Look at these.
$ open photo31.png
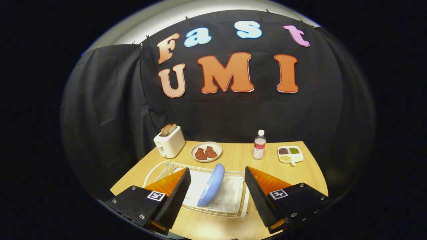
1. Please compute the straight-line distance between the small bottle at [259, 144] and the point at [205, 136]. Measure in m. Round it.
0.48 m.
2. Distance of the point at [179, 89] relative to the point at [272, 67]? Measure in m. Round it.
0.67 m.
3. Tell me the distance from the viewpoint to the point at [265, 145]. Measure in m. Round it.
0.63 m.
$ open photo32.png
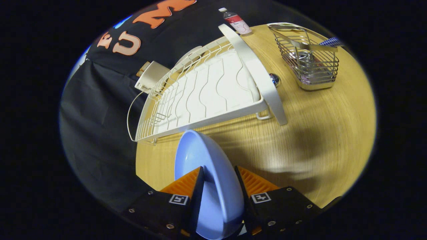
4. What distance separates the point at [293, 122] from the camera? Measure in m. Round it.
0.13 m.
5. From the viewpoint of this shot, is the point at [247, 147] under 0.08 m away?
No.
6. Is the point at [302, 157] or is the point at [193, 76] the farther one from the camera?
The point at [193, 76].
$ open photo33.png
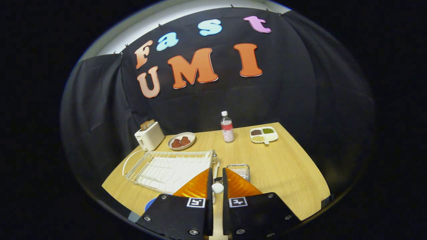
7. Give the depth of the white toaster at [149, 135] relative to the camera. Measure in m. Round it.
0.60 m.
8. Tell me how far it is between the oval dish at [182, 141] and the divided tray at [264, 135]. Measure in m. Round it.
0.49 m.
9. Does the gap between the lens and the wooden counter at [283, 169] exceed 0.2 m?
Yes.
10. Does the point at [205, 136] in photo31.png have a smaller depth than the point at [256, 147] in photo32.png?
No.
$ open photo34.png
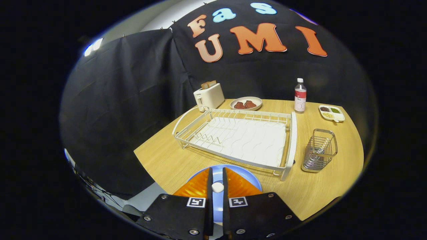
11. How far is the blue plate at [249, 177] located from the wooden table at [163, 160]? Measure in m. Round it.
0.34 m.
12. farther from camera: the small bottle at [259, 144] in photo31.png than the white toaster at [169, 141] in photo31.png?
No.
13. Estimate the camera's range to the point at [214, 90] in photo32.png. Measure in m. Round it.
0.24 m.
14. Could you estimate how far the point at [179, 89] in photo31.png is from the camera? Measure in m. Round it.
0.76 m.
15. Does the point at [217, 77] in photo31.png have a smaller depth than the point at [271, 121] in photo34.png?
No.
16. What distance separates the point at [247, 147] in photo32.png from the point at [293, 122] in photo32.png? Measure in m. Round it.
0.08 m.
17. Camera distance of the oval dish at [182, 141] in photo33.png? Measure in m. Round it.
0.65 m.
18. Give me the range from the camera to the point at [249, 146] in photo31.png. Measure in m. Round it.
0.66 m.
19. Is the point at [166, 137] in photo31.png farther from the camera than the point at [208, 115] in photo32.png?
Yes.
